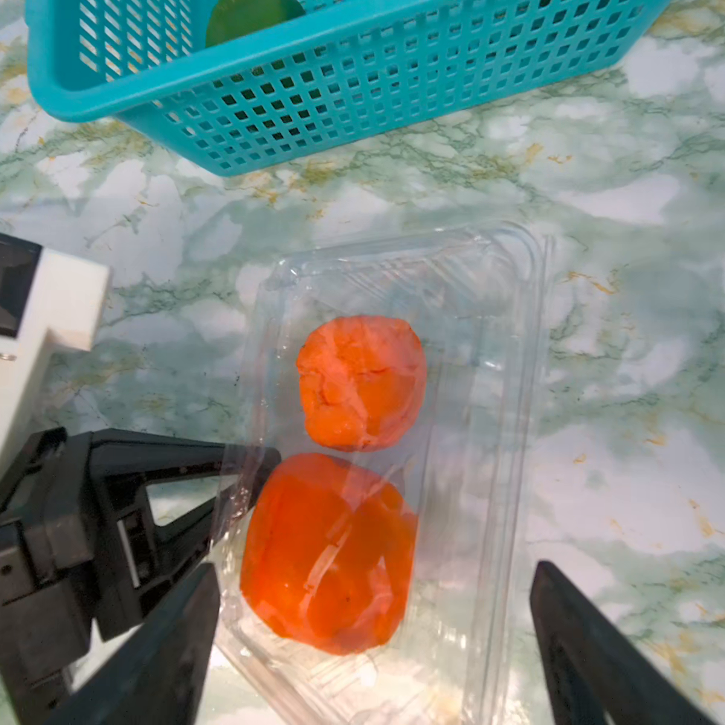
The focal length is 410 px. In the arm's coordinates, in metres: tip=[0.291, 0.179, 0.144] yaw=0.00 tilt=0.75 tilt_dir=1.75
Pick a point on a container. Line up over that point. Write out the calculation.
Container: pixel (460, 283)
Spot straight below the gripper: (393, 538)
Offset right in the image ≈ 0.037 m
Offset up in the image ≈ 0.130 m
Image right, in the arm's axes = (cos(yaw), sin(yaw)) = (cos(0.00), sin(0.00)) = (1.000, 0.000)
Image up, in the arm's axes = (-sin(yaw), cos(yaw)) = (0.000, 1.000)
Move = offset right × image right + offset up × image up = 0.037 × (1.000, 0.000) + 0.130 × (0.000, 1.000) = (0.037, 0.130) m
Goal = tip + move = (0.291, 0.179) + (0.037, 0.130) = (0.328, 0.309) m
Distance to move = √(0.037² + 0.130²) = 0.135 m
Lined up already (within 0.02 m)? 0.135 ≥ 0.02, so no
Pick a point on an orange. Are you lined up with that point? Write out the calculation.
Orange: pixel (327, 565)
Spot straight below the gripper: (393, 538)
Offset right in the image ≈ -0.024 m
Offset up in the image ≈ -0.007 m
Image right, in the arm's axes = (cos(yaw), sin(yaw)) = (cos(0.00), sin(0.00)) = (1.000, 0.000)
Image up, in the arm's axes = (-sin(yaw), cos(yaw)) = (0.000, 1.000)
Move = offset right × image right + offset up × image up = -0.024 × (1.000, 0.000) + (-0.007) × (0.000, 1.000) = (-0.024, -0.007) m
Goal = tip + move = (0.291, 0.179) + (-0.024, -0.007) = (0.267, 0.172) m
Distance to move = √((-0.024)² + (-0.007)²) = 0.025 m
Lined up (within 0.02 m)? 0.025 ≥ 0.02, so no
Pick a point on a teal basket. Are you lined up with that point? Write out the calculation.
Teal basket: pixel (367, 66)
Spot straight below the gripper: (393, 538)
Offset right in the image ≈ -0.010 m
Offset up in the image ≈ 0.210 m
Image right, in the arm's axes = (cos(yaw), sin(yaw)) = (cos(0.00), sin(0.00)) = (1.000, 0.000)
Image up, in the arm's axes = (-sin(yaw), cos(yaw)) = (0.000, 1.000)
Move = offset right × image right + offset up × image up = -0.010 × (1.000, 0.000) + 0.210 × (0.000, 1.000) = (-0.010, 0.210) m
Goal = tip + move = (0.291, 0.179) + (-0.010, 0.210) = (0.281, 0.389) m
Distance to move = √((-0.010)² + 0.210²) = 0.210 m
Lined up (within 0.02 m)? 0.210 ≥ 0.02, so no
